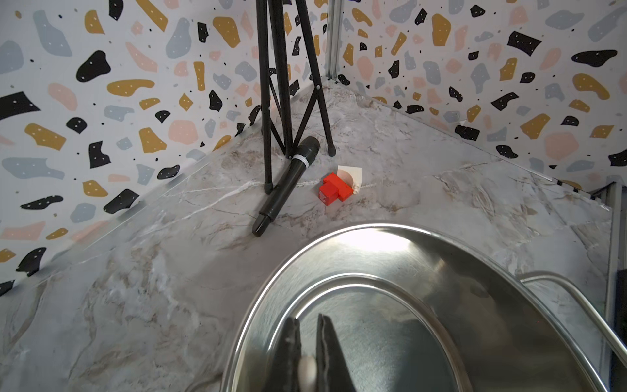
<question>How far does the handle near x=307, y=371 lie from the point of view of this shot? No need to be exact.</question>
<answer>Looks like 8 cm.</answer>
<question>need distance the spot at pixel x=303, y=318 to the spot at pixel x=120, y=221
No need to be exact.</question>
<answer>Best guess: 38 cm.</answer>
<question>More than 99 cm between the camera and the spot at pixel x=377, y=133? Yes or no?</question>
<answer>no</answer>
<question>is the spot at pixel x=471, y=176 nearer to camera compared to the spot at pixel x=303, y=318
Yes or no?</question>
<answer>no</answer>
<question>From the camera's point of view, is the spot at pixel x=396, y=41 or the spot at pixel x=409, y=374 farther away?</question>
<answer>the spot at pixel x=396, y=41</answer>
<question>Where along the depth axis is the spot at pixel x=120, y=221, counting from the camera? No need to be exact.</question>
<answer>The depth is 42 cm.</answer>
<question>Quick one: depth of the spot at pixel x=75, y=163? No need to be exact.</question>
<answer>The depth is 35 cm.</answer>
